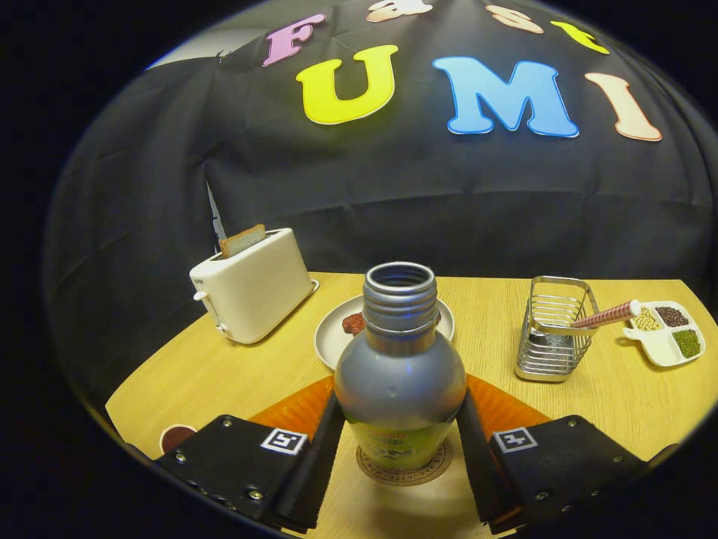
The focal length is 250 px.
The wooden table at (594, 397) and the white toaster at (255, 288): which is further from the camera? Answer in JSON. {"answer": "white toaster"}
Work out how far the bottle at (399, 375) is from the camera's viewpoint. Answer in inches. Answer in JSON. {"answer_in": 3}
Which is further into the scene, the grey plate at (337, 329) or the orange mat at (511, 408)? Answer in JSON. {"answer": "grey plate"}
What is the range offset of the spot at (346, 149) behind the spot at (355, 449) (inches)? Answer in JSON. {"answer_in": 15}
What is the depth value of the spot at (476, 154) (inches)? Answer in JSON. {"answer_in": 17}
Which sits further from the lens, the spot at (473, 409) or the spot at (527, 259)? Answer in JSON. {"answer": "spot at (527, 259)"}
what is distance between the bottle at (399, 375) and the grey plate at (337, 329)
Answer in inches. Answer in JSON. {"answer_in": 12}
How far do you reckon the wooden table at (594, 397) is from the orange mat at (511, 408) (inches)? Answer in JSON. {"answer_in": 8}
